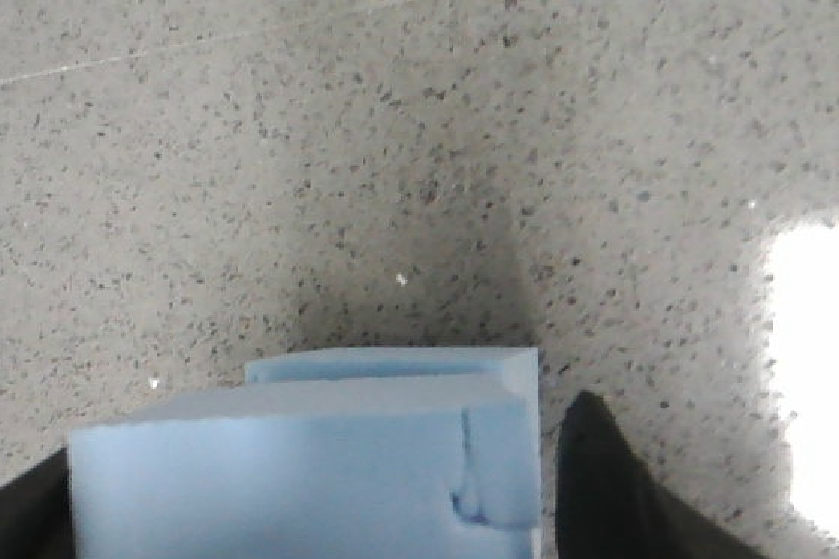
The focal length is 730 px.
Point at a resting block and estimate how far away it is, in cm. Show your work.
Pixel: (302, 546)
Edge pixels: (77, 545), (530, 545)
Span in the image = 530 - 77 = 453 px
Actual span ≈ 5.6 cm
Distance from the camera = focal length × actual span / span in the image = 730 × 5.6 / 453 = 9.0 cm
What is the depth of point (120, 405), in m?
0.250
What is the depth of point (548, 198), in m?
0.199
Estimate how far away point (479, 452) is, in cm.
8.9
